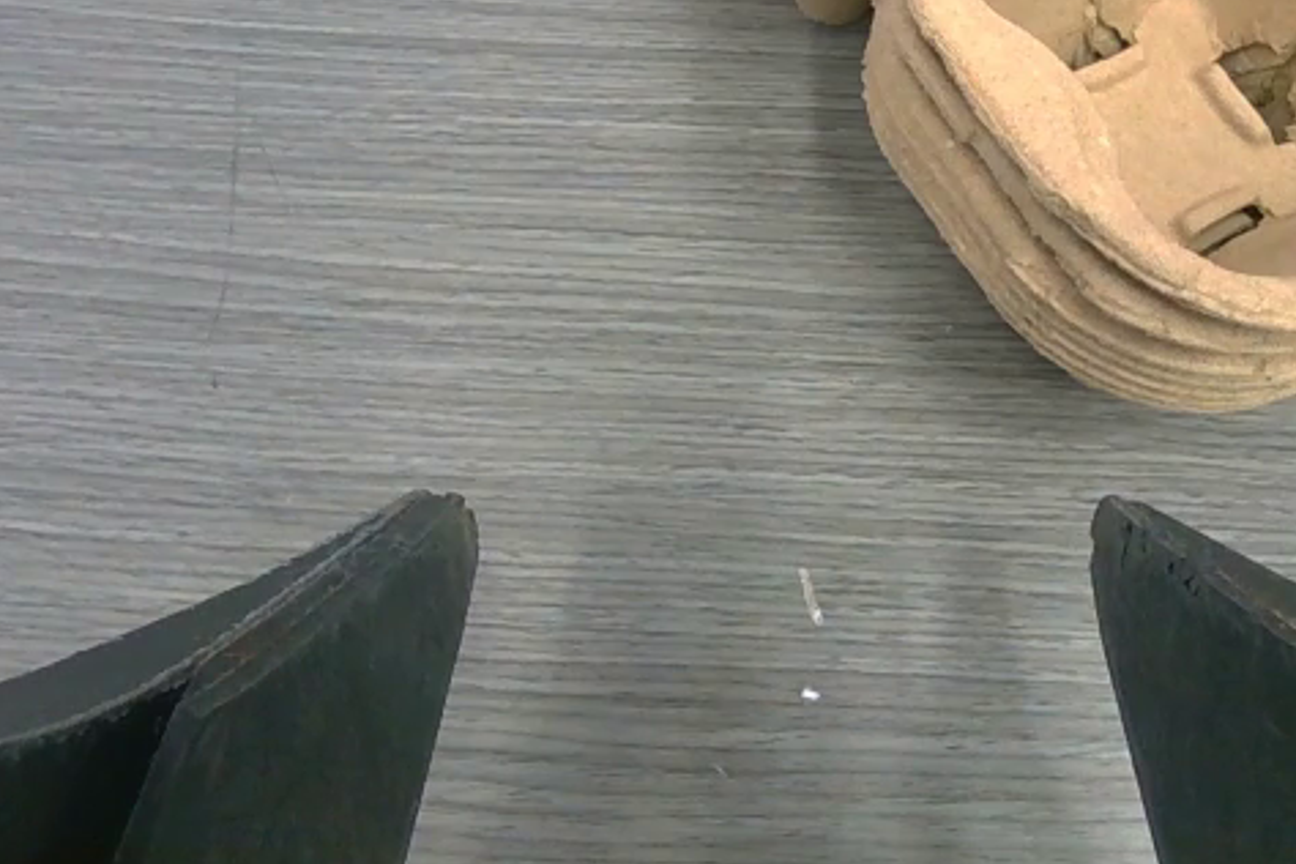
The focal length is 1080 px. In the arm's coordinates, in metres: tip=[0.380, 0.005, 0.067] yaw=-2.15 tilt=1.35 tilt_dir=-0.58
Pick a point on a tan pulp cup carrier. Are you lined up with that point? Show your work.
Tan pulp cup carrier: pixel (1231, 75)
Where the gripper would land if it went straight down: (778, 623)
Error right in the picture ~ 0.087 m
Error up in the picture ~ 0.100 m
Picture right, in the arm's axes = (cos(yaw), sin(yaw)) = (cos(-2.15), sin(-2.15)) = (-0.547, -0.837)
Picture up, in the arm's axes = (-sin(yaw), cos(yaw)) = (0.837, -0.547)
Move = error right * picture right + error up * picture up = 0.087 * (-0.547, -0.837) + 0.100 * (0.837, -0.547) = (0.036, -0.128) m
Target = tip + move = (0.380, 0.005) + (0.036, -0.128) = (0.416, -0.123) m
Distance to move = sqrt(0.036**2 + (-0.128)**2) = 0.133 m
Lined up (within 0.02 m)? 0.133 >= 0.02, so no
